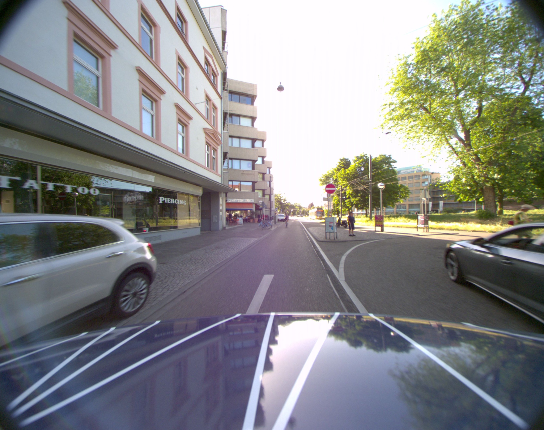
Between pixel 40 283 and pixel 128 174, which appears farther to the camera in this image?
pixel 128 174

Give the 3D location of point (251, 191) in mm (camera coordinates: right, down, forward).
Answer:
(-3877, -4643, 34900)

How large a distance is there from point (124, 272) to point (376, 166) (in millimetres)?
41845

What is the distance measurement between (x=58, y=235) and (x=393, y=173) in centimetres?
5212

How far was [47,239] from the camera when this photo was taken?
2.17 meters

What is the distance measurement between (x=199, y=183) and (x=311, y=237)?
8.23 m

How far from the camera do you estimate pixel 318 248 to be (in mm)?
9004

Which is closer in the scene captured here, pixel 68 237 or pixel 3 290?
pixel 3 290

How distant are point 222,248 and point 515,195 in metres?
27.5

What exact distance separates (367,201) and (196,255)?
34.8 m

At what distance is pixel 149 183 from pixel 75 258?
23.8ft

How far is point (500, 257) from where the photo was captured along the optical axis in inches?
117

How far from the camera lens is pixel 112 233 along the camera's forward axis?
2982 millimetres

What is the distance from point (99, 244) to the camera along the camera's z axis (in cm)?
271

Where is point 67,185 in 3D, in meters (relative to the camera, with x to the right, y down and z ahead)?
(-10.78, -1.66, 10.00)

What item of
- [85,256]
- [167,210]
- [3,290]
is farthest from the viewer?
[167,210]

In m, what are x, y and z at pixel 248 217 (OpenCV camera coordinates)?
(-4.32, 0.14, 33.60)

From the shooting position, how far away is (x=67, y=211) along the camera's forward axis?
1001 cm

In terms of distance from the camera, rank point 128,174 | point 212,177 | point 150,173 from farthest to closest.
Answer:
point 212,177
point 150,173
point 128,174

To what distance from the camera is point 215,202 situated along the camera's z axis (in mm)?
17352

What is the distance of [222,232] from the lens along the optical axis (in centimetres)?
1646

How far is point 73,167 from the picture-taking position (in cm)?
585

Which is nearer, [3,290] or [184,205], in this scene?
[3,290]
